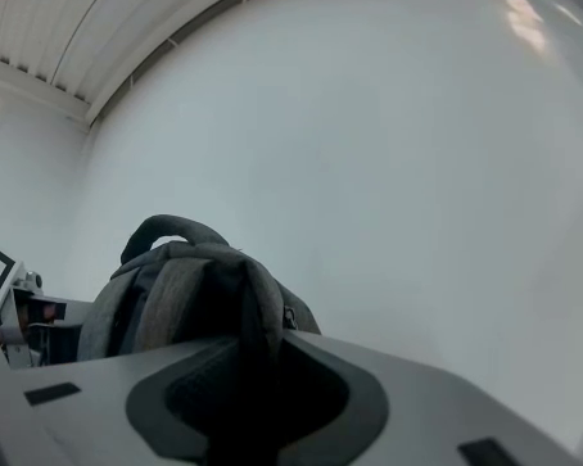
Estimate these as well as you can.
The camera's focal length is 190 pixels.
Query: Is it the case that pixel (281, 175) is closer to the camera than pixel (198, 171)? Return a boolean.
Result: True
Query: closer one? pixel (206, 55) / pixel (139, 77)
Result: That would be pixel (206, 55).
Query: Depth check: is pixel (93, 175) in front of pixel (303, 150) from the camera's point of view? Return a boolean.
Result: False
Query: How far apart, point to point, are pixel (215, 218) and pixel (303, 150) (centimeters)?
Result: Around 25cm, point to point.
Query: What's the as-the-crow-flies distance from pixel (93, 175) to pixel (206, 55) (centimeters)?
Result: Best guess: 114cm.
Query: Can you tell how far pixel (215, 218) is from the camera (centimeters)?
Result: The camera is 44cm from pixel (215, 218).
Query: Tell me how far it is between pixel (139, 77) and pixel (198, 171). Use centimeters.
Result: 149cm or so.
